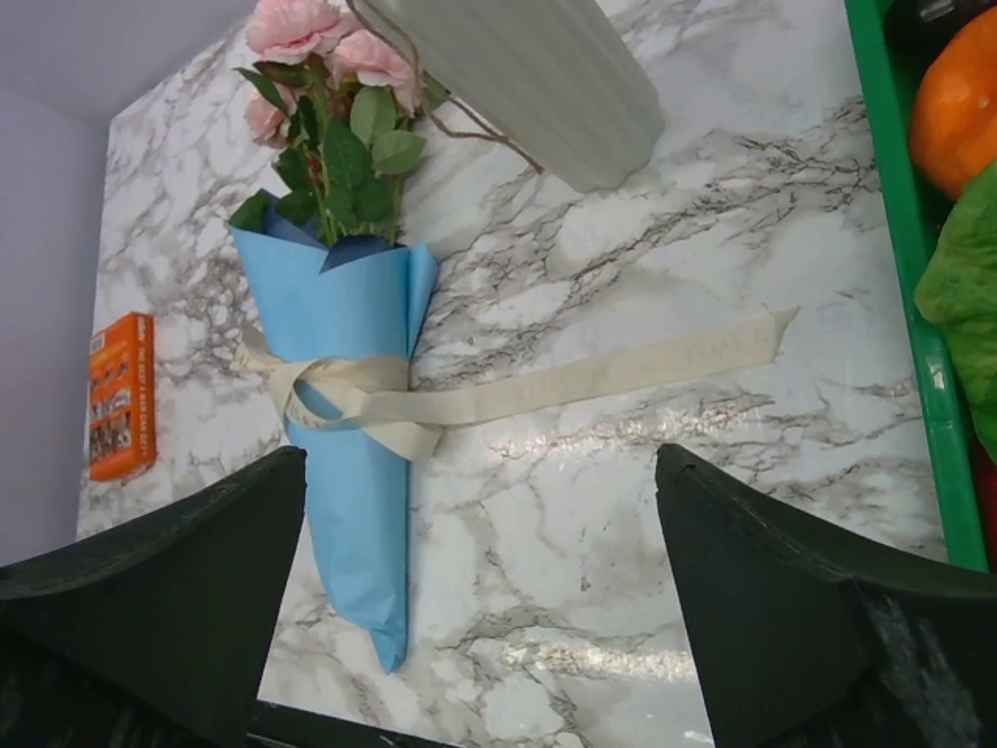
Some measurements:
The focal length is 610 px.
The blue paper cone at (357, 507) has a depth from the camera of 43 cm.
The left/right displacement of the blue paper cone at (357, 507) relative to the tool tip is 10 cm left.
